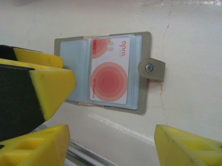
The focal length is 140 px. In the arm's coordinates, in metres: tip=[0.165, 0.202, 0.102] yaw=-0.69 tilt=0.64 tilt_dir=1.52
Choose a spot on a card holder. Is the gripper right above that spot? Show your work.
Card holder: at (144, 100)
Spot straight below the gripper: (139, 111)
Offset right in the picture ≈ 0.006 m
Offset up in the picture ≈ 0.015 m
Picture right, in the arm's axes = (cos(yaw), sin(yaw)) = (cos(-0.69), sin(-0.69)) = (0.771, -0.637)
Picture up, in the arm's axes = (-sin(yaw), cos(yaw)) = (0.637, 0.771)
Move = offset right * picture right + offset up * picture up = 0.006 * (0.771, -0.637) + 0.015 * (0.637, 0.771) = (0.014, 0.008) m
Goal = tip + move = (0.165, 0.202) + (0.014, 0.008) = (0.179, 0.210) m
Distance to move = sqrt(0.014^2 + 0.008^2) = 0.016 m
Lined up (within 0.02 m)? 0.016 < 0.02, so yes
